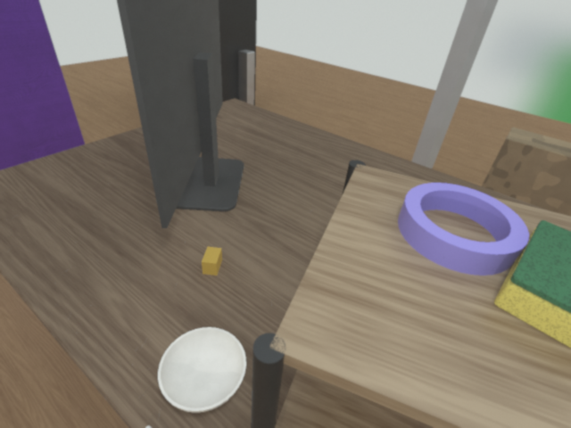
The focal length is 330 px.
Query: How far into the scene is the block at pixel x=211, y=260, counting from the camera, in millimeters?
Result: 546 millimeters
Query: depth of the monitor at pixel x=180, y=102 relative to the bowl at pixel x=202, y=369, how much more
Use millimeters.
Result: 110 millimeters
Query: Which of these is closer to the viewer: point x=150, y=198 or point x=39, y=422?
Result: Point x=150, y=198
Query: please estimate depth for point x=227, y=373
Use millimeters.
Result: 425 millimeters
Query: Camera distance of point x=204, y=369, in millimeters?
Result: 427 millimeters
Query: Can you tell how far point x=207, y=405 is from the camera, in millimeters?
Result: 387 millimeters
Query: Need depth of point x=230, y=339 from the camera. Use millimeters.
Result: 440 millimeters
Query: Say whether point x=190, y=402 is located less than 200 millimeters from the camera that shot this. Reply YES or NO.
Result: NO
